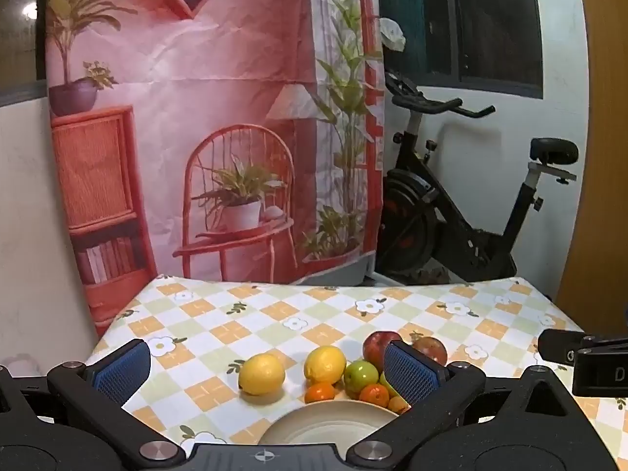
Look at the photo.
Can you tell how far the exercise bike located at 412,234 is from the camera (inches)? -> Around 61.4 in
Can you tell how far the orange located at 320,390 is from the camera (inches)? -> Around 17.3 in
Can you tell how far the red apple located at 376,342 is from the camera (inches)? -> Around 19.2 in
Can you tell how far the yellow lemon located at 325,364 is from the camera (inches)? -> Around 18.2 in
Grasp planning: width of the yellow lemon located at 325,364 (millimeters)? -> Around 56 mm
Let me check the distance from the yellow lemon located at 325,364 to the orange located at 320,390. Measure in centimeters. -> Around 3.8 cm
